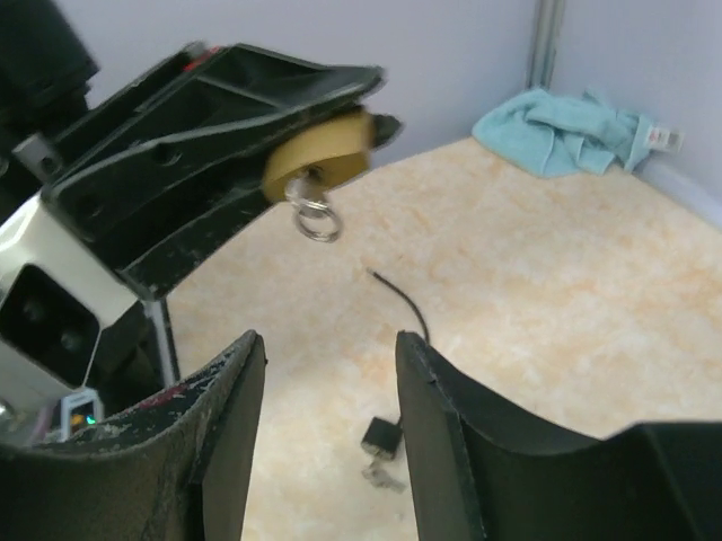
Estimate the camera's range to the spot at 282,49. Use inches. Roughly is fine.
~27 inches
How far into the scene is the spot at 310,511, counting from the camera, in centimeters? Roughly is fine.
~45 centimeters
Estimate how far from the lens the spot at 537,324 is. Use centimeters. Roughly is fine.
~57 centimeters
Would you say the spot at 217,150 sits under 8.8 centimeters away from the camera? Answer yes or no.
no
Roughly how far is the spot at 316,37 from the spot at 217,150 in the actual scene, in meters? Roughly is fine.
~0.61 meters
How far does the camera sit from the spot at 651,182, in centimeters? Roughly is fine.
~73 centimeters
